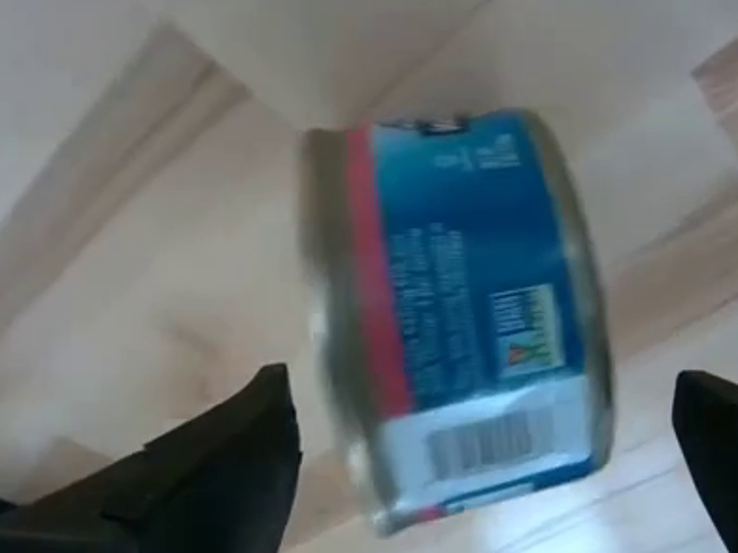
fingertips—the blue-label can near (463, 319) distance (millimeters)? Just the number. 26
